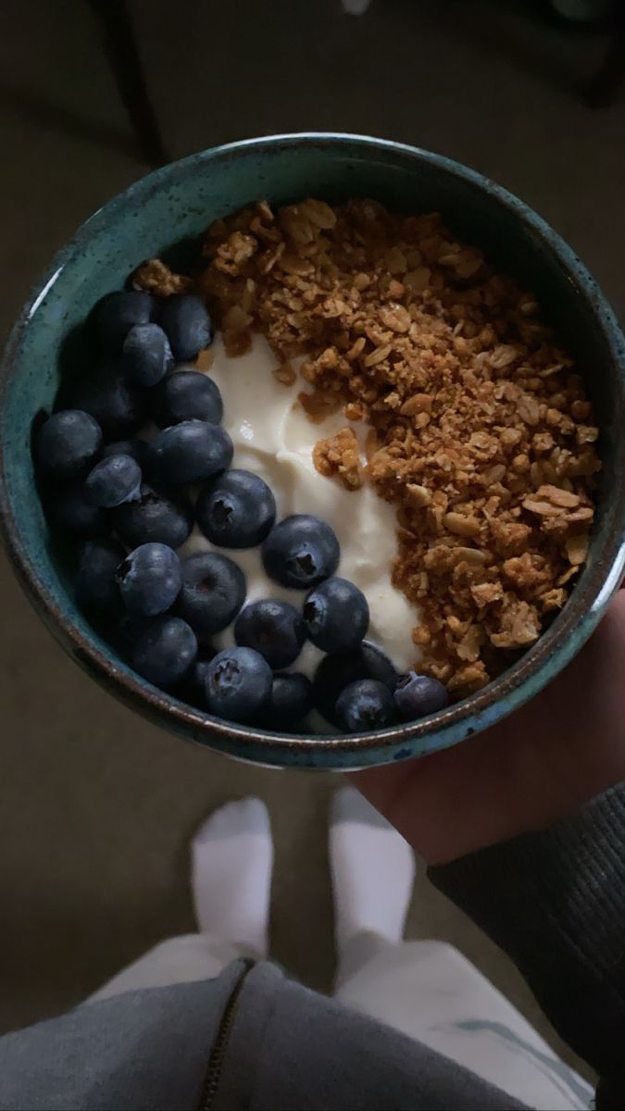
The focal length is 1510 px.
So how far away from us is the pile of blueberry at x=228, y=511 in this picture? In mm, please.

~303 millimeters

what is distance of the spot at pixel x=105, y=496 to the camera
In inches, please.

~11.8 inches

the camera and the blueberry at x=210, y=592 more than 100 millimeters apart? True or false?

True

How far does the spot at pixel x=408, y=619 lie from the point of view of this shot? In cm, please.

~31.0 centimeters

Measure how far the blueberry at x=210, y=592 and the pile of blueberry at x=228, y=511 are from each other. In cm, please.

~1.7 centimeters

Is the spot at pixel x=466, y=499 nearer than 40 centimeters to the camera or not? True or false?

True

